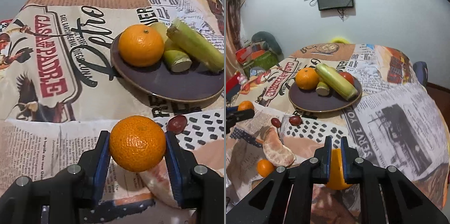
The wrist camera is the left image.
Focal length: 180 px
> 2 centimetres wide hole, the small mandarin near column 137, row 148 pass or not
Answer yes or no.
No.
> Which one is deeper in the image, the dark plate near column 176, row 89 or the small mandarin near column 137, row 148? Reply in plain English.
The dark plate is the more distant one.
